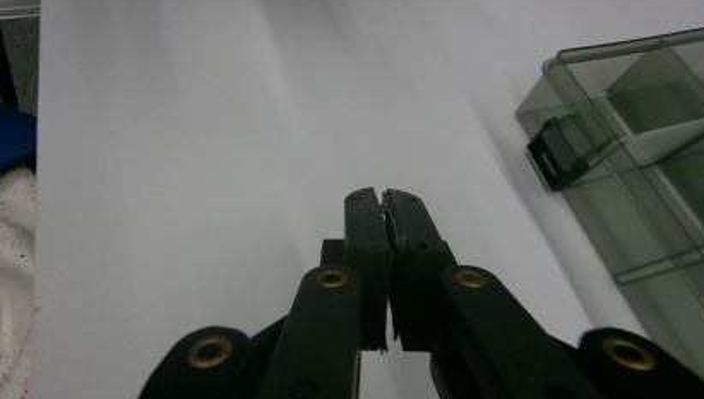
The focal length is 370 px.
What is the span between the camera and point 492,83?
0.692 feet

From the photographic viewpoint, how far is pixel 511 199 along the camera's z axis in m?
0.18

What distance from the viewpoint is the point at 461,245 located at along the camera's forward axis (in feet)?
0.54

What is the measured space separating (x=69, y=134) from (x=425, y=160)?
16.4 centimetres

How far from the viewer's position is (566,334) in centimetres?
15.3

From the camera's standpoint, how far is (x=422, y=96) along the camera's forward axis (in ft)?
0.66

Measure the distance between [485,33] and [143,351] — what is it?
0.24m

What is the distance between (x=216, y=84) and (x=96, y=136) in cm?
5.9

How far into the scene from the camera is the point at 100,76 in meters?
0.18

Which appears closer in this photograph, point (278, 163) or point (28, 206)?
point (278, 163)

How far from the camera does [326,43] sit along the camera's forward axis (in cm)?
20.8

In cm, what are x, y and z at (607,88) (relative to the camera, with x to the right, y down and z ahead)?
(14.4, -6.3, 21.0)

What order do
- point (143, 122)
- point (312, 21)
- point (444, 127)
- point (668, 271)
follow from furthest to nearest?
point (312, 21), point (444, 127), point (143, 122), point (668, 271)

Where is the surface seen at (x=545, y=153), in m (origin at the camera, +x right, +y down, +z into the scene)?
(0.092, -0.022, 0.176)

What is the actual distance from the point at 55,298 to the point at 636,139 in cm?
23.3

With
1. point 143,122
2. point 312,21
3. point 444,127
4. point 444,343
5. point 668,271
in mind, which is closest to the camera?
point 444,343

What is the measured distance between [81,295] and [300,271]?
0.267 feet

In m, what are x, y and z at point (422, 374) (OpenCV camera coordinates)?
(0.026, 0.065, 0.139)

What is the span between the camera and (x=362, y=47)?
8.29 inches

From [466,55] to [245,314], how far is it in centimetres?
18.4

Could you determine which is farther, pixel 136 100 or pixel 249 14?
pixel 249 14

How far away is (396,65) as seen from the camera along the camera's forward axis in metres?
0.21

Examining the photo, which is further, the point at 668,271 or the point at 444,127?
the point at 444,127
